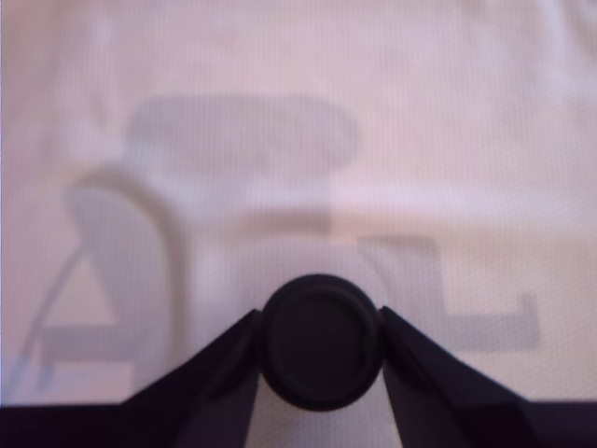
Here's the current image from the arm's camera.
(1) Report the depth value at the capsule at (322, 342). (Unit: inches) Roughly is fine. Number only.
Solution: 4
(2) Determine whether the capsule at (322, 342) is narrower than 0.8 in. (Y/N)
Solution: N
